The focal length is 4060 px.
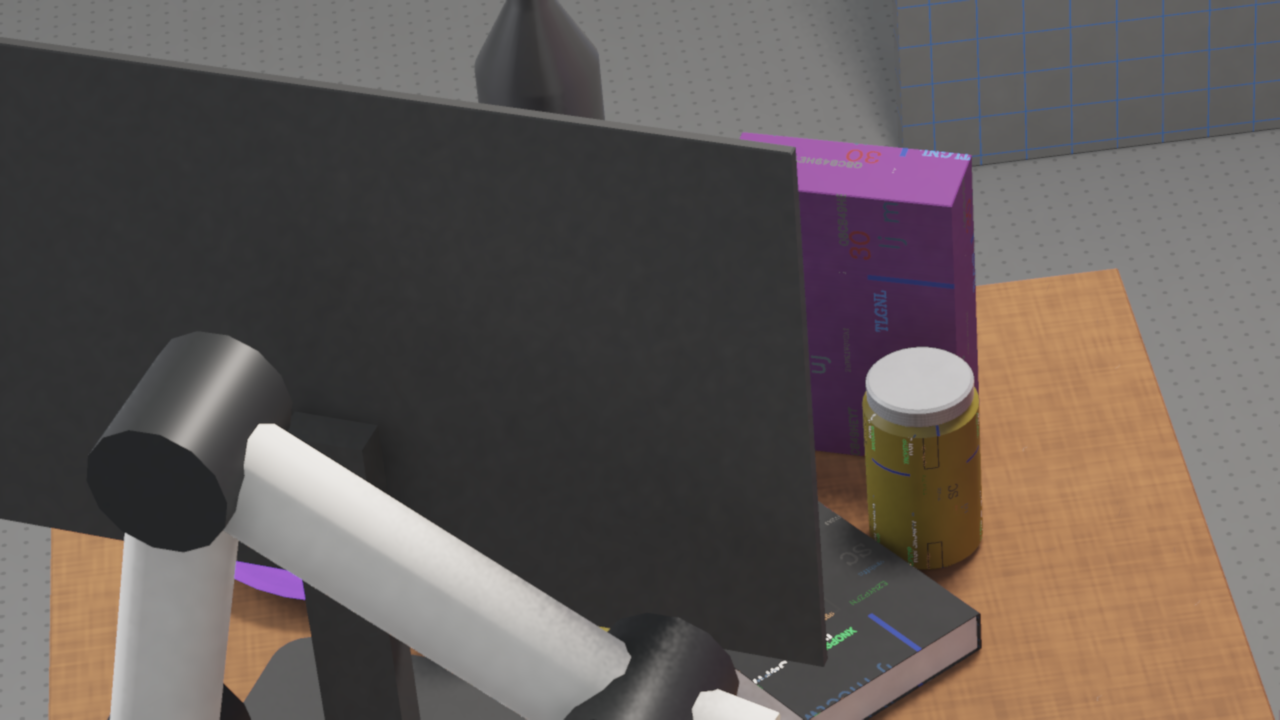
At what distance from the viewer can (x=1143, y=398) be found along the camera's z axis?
2.867 meters

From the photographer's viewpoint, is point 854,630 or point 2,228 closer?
point 2,228

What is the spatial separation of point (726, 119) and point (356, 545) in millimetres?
2169

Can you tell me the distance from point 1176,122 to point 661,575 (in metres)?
1.906

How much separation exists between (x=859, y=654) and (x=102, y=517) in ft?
1.621

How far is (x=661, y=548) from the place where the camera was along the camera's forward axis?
95.65 inches

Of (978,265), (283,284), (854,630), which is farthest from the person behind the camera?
(978,265)

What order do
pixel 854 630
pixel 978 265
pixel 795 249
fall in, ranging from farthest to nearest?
1. pixel 978 265
2. pixel 854 630
3. pixel 795 249

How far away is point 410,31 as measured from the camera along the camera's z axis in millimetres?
4534

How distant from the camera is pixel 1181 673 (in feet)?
8.644

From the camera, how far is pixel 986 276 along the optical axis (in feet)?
13.400

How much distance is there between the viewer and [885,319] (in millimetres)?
2756

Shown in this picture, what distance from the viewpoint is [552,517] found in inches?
96.27

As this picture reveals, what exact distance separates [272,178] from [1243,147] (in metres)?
2.057

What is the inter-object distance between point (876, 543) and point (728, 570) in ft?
1.010

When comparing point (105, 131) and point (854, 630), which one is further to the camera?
point (854, 630)

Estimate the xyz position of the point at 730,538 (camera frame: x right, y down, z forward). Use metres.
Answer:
(0.054, 0.106, 2.405)

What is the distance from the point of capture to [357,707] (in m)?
2.567

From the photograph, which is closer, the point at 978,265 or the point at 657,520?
the point at 657,520

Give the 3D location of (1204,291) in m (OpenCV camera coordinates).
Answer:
(0.562, -0.068, 4.037)

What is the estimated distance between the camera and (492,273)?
2.344 metres

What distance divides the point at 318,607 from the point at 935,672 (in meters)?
0.415

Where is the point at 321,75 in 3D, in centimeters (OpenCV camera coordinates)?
(-35.1, -31.4, 447.5)
